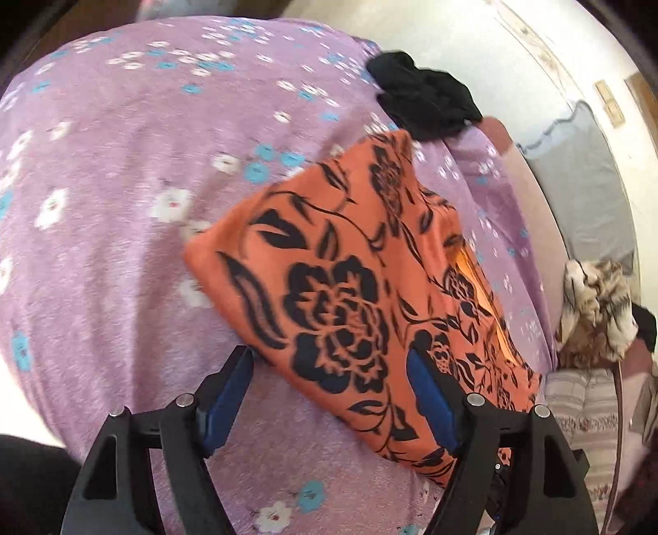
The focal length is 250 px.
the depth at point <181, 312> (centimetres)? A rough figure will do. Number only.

10

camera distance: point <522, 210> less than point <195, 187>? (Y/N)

N

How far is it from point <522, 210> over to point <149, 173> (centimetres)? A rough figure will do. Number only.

66

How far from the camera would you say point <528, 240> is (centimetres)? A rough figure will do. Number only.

46

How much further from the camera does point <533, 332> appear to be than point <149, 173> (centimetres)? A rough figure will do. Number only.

40

